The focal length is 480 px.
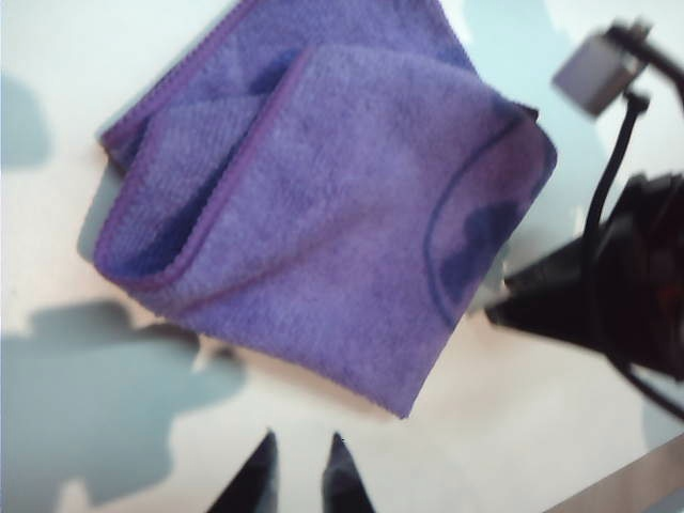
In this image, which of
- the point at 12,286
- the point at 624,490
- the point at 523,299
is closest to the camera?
the point at 12,286

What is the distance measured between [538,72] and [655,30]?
15.7 centimetres

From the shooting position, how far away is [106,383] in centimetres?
15.4

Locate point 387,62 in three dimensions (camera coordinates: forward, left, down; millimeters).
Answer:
(178, -13, -72)

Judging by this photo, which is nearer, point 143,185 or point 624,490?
point 143,185

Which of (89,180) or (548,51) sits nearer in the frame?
(89,180)

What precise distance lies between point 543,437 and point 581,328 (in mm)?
123

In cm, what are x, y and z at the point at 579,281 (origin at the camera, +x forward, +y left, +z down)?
(20.0, -9.4, 1.0)

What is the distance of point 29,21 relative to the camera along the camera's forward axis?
0.452 ft

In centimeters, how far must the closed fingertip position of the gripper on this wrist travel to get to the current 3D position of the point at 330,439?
11.6

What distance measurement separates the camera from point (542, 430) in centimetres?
29.3

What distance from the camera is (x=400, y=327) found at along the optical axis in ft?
0.692

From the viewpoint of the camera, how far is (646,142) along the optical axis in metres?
0.355

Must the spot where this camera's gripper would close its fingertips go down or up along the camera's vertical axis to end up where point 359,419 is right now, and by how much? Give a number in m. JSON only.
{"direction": "down", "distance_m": 0.033}

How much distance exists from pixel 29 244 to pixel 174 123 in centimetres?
5.5

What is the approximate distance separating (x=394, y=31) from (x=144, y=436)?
186mm

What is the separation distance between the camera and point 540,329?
0.721 ft

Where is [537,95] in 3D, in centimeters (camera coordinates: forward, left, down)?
(27.6, -10.5, -9.2)

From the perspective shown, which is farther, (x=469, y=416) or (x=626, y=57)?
(x=469, y=416)

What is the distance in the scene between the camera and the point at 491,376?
26.3 centimetres

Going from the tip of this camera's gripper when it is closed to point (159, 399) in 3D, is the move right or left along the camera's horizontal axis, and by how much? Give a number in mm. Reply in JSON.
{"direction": "left", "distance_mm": 55}

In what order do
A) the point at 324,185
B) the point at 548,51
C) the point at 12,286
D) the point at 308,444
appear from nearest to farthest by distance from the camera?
1. the point at 12,286
2. the point at 324,185
3. the point at 308,444
4. the point at 548,51

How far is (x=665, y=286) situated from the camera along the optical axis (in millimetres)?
168

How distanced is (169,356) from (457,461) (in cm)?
16.1

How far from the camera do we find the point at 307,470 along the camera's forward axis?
198mm

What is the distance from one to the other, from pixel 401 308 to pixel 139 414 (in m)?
0.108

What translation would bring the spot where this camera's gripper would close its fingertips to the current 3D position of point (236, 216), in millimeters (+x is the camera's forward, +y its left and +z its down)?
(57, 27, -51)
